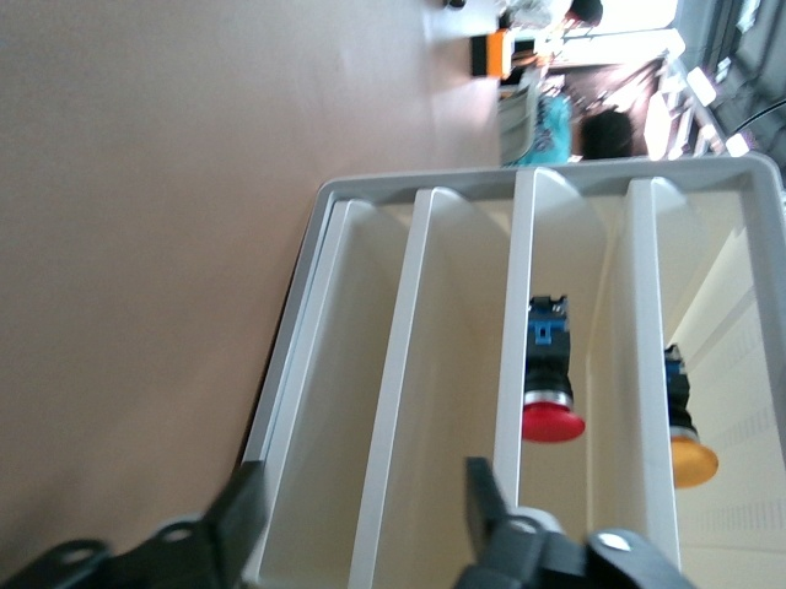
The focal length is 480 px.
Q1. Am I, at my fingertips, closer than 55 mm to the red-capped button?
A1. Nope

